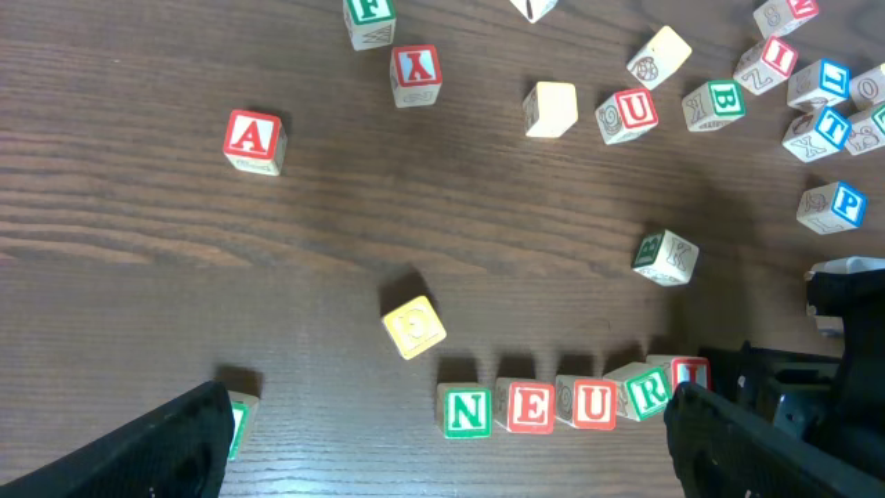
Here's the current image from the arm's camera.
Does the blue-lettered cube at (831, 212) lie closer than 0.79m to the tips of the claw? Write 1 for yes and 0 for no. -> 1
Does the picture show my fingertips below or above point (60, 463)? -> above
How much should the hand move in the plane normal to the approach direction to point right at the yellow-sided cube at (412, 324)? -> 0.020m left; 0.092m down
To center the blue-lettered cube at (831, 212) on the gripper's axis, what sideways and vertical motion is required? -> 0.310m right; 0.058m down
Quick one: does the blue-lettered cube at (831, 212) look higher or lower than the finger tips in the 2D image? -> higher
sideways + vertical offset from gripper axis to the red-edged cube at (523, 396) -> 0.050m right; 0.137m down
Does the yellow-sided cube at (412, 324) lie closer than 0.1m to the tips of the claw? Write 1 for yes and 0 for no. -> 0
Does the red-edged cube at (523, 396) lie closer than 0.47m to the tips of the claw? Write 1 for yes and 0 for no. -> 1
